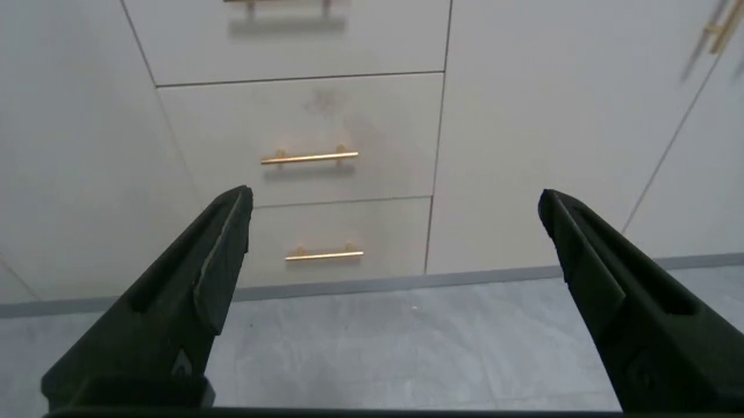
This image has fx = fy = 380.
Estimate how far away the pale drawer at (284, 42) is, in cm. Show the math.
Physical span ≈ 40.7 cm
Endpoints: (141, 42), (445, 42)
Apparent span = 445 - 141 = 304 px
Depth = focal length · physical span / apparent span = 380 · 40.7 / 304 = 50.9 cm
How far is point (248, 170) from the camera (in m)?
0.64
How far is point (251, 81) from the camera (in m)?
0.54
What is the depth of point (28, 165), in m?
0.61
